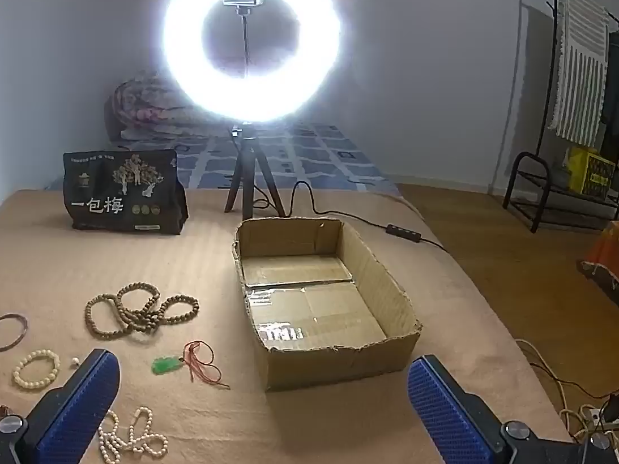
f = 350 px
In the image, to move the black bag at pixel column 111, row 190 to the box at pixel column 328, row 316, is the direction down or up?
down

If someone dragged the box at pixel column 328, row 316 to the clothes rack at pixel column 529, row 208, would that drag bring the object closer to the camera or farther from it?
farther

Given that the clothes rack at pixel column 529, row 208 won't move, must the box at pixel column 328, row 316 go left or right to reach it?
right

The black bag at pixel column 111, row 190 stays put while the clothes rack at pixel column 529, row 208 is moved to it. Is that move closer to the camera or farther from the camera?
closer

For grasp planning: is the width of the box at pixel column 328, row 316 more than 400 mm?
no

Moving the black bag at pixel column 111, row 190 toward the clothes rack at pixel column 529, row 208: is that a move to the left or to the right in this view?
right

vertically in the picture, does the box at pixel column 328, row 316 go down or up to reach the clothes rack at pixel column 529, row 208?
up

